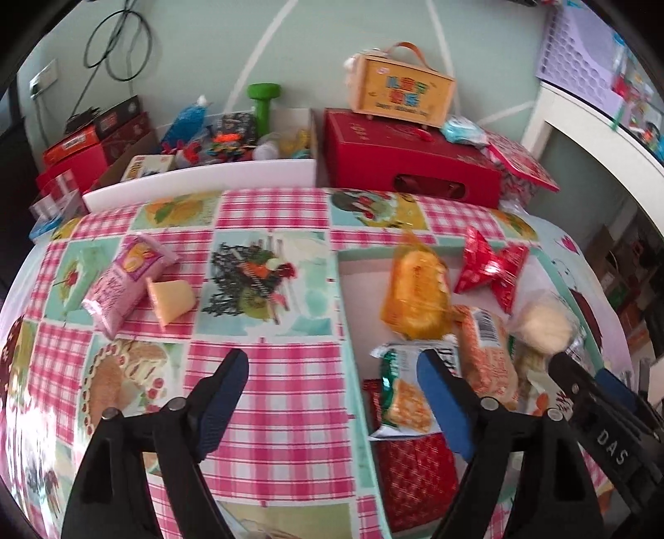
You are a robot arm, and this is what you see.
**Question:** Which would the camera see as farther away: the pink pack at (120, 284) or the green-white pack at (401, 400)?
**Answer:** pink pack

**Question:** Does the yellow wedge at (172, 299) appear closer to the camera than the spot at pixel (125, 167) in this picture?
**Answer:** yes

**Question:** hey which is further back, the spot at pixel (519, 336) or the spot at pixel (257, 110)
**Answer:** spot at pixel (257, 110)

